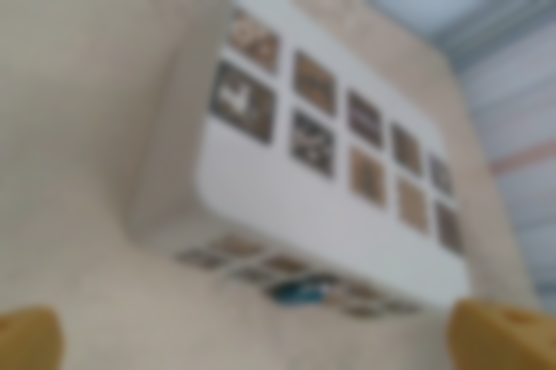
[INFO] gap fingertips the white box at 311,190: 13 centimetres
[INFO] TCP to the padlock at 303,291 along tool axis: 12 centimetres
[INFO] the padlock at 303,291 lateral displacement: right: 3 centimetres
